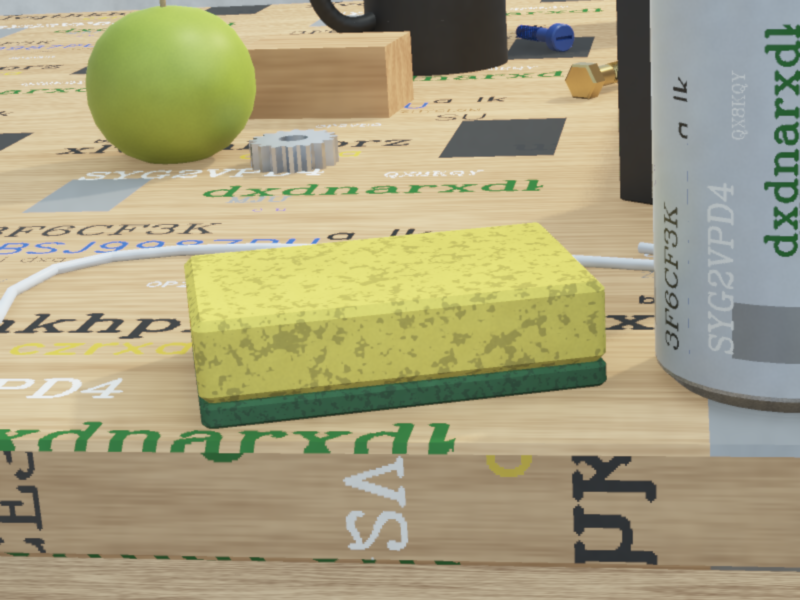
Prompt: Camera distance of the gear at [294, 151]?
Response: About 0.633m.

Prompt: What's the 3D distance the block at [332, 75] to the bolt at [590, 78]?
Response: About 0.117m.

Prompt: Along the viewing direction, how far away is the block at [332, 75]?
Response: About 0.735m.

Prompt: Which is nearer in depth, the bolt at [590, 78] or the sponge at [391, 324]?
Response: The sponge.

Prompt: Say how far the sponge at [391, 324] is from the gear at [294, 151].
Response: About 0.268m.

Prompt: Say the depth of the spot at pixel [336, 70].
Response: About 0.734m.

